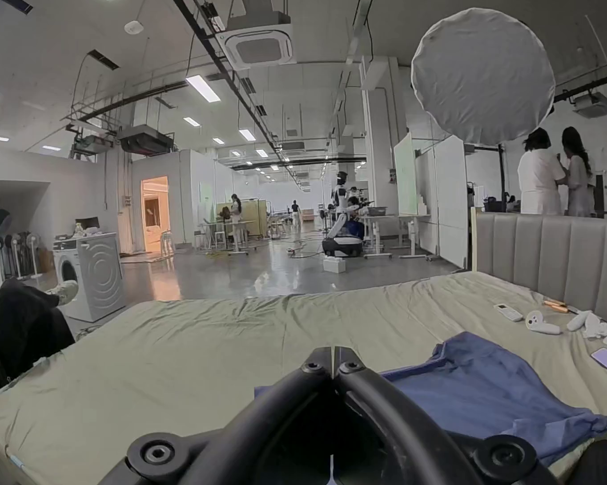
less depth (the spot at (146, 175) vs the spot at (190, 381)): the spot at (190, 381)
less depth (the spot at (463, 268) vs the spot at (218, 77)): the spot at (463, 268)
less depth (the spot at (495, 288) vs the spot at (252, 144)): the spot at (495, 288)
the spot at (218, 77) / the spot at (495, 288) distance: 17.8 ft
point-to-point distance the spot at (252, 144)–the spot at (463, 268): 23.8 ft
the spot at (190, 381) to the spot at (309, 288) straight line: 8.0 ft
